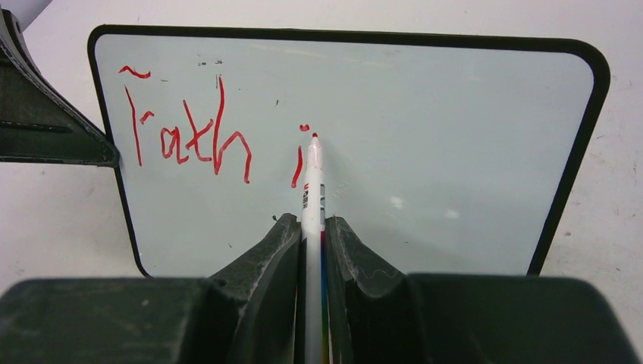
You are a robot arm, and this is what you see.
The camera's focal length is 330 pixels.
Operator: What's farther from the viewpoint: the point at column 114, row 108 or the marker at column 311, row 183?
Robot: In this photo, of the point at column 114, row 108 and the marker at column 311, row 183, the more distant one is the point at column 114, row 108.
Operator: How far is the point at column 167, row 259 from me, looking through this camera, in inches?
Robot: The distance from the camera to the point at column 167, row 259 is 10.9 in.
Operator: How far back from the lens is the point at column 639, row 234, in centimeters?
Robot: Looking through the camera, the point at column 639, row 234 is about 27.8 cm away.
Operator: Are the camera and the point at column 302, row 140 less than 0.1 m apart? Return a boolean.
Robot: False
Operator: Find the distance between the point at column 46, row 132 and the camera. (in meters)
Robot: The distance between the lens and the point at column 46, row 132 is 0.221 m.
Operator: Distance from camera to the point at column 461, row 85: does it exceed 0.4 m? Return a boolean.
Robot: False
